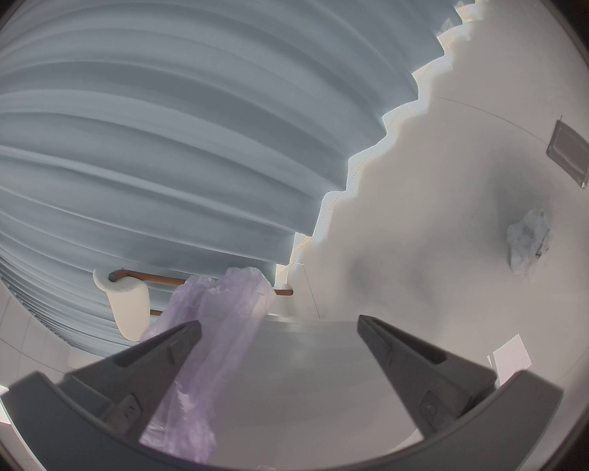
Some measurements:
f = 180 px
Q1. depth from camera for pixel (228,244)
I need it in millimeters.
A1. Roughly 659 mm.

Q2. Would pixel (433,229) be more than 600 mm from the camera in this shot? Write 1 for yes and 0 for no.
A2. 0

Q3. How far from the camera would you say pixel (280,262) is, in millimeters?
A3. 782 mm, roughly.

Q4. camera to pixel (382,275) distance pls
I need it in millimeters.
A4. The depth is 447 mm.

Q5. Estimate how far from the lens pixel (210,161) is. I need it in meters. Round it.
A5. That's 0.48 m.

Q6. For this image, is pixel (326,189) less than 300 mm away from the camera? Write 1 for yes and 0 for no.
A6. 0

